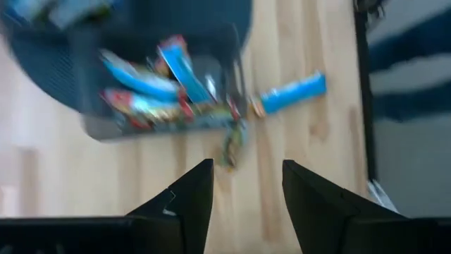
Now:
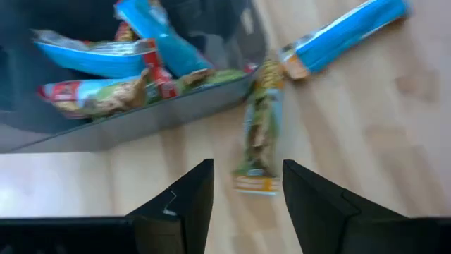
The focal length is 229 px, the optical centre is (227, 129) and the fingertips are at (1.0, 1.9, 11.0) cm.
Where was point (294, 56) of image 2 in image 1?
[260, 102]
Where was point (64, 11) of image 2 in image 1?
[122, 41]
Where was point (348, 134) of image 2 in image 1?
[278, 152]
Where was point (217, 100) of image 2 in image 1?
[213, 123]
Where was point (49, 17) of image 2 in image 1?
[111, 41]
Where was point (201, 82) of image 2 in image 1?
[207, 111]
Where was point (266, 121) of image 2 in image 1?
[236, 137]
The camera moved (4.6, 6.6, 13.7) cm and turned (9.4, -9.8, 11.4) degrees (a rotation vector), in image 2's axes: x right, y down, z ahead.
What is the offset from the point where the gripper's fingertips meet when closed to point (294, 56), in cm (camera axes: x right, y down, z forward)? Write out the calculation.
In image 1: (260, 102)
Lens distortion: small
With the camera's turn undone = (260, 102) rotated by (-9.4, 9.8, -11.4) degrees = (298, 129)
Shift in y = 129 - 56 = 73 px
Pixels from centre = 129 - 129 = 0 px
Depth = (focal length * move down - pixels from centre * move ahead) / shift = (229 * 6.6 - 0 * 13.7) / 73 = (1511.4 - 0) / 73 = 1511.4 / 73 = 20.7 cm
Right of the camera = (x - centre x) * depth / focal length = (294 - 227) * 20.7 / 229 = 6.1 cm
Down from the camera = (y - centre y) * depth / focal length = (56 - 129) * 20.7 / 229 = -6.6 cm
From the fingertips = (right, down, depth) - fingertips = (6.1, -6.6, 20.7) - (1.0, 1.9, 11.0) = (5.1, -8.5, 9.7) cm
Between the fingers? no
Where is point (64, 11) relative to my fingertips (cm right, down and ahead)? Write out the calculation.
In image 1: (122, 41)
Lens distortion: small
With the camera's turn undone = (122, 41) rotated by (-9.4, 9.8, -11.4) degrees = (159, 102)
Shift in x = 159 - 64 = 95 px
Pixels from centre = 159 - 227 = -68 px
Depth = (focal length * move right - pixels from centre * move ahead) / shift = (229 * 4.6 - (-68) * 13.7) / 95 = (1053.4 - (-931.6)) / 95 = 1985 / 95 = 20.9 cm
Right of the camera ≈ -15.1 cm
Down from the camera ≈ -10.9 cm
From the fingertips = (right, down, depth) - fingertips = (-15.1, -10.9, 20.9) - (1.0, 1.9, 11.0) = (-16.1, -12.8, 9.9) cm
Between the fingers? no
